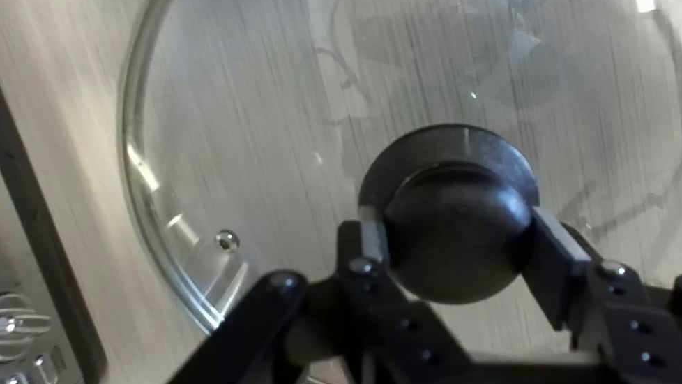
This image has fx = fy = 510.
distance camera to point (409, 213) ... 15 centimetres
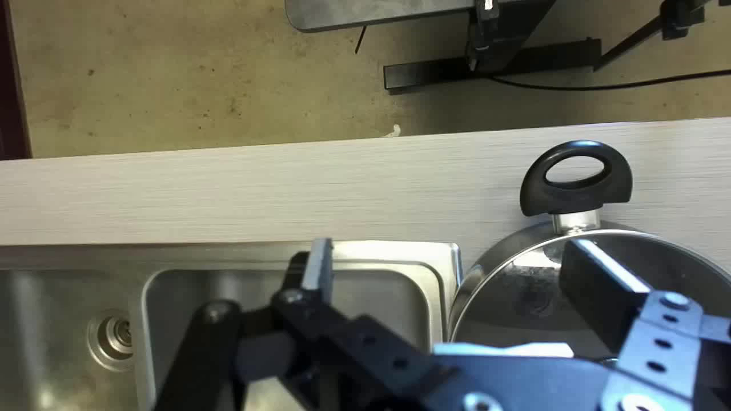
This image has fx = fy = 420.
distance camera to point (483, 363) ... 9 centimetres
